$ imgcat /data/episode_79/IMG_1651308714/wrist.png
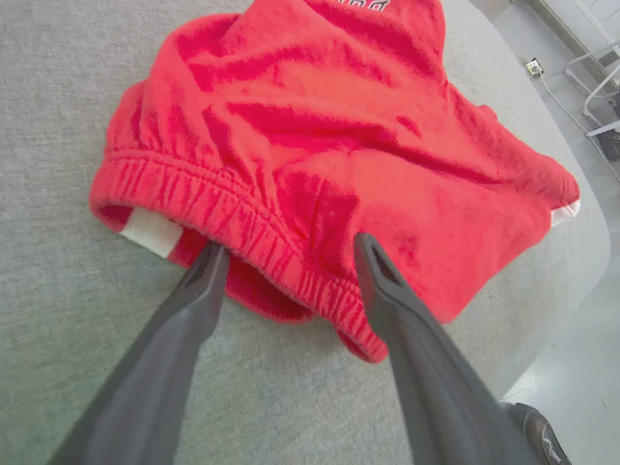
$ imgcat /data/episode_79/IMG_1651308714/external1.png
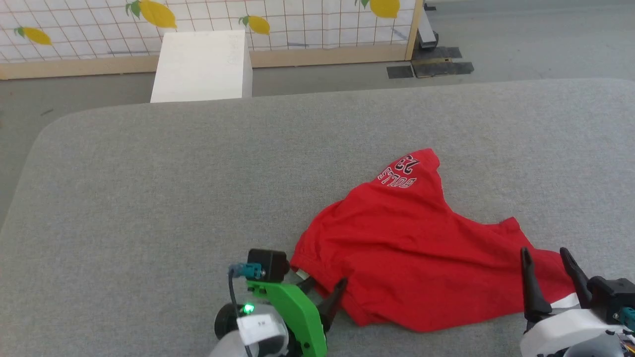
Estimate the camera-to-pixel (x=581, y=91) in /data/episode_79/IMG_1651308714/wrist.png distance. roughly 220.9 cm
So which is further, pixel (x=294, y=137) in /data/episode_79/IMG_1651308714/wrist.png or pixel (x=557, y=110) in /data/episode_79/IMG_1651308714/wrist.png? pixel (x=557, y=110) in /data/episode_79/IMG_1651308714/wrist.png
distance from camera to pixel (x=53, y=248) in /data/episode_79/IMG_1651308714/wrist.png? roughly 10.1 cm
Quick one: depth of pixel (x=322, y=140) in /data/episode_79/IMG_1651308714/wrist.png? roughly 17.3 cm
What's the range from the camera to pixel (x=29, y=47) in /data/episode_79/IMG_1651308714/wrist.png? roughly 11.2 cm
